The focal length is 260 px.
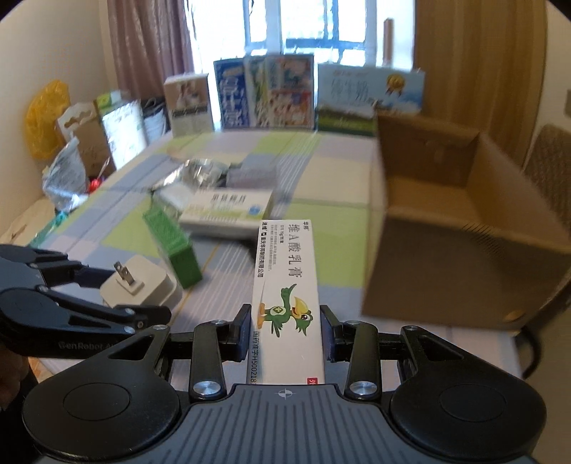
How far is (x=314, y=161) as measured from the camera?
53.1 cm

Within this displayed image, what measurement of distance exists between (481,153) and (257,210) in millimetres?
399

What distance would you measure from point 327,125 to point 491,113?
0.547 metres

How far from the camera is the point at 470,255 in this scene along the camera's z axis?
0.580 ft

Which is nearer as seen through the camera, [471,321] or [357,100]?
[471,321]

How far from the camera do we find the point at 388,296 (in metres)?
0.234

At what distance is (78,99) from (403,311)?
207.7cm

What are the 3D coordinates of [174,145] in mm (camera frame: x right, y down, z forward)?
(-302, -282, 661)

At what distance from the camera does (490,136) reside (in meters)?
0.619

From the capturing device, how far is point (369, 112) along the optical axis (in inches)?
22.88

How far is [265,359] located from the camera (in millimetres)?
109

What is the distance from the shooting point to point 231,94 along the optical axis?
631 millimetres

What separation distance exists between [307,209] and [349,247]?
0.334 ft

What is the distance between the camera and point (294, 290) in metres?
0.134

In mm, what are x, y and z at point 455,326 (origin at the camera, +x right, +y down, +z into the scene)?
(184, 85, 238)

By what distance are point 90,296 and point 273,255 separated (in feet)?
0.970

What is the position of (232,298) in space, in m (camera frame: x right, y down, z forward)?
(-0.057, 0.056, 0.287)

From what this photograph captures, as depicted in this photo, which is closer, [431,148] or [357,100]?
[431,148]

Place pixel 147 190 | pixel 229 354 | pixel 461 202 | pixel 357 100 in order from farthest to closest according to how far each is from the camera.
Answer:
1. pixel 357 100
2. pixel 147 190
3. pixel 461 202
4. pixel 229 354

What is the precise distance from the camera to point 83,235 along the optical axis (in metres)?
0.391

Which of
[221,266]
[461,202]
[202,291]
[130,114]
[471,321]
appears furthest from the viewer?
[130,114]

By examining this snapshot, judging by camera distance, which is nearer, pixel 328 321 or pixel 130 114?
pixel 328 321

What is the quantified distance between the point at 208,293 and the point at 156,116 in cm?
153.0
